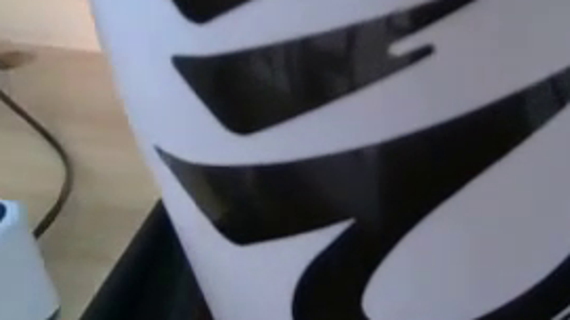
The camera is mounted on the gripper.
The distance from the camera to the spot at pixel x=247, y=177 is 0.065m.
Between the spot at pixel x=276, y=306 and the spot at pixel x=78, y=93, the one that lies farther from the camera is the spot at pixel x=78, y=93.
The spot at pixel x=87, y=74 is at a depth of 0.599m.
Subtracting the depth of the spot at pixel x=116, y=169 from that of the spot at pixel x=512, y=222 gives -0.398m.
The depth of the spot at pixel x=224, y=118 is 0.062m.
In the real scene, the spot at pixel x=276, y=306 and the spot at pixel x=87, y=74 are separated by 0.556m, point to point.
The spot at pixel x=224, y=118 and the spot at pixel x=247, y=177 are 0.006m apart.
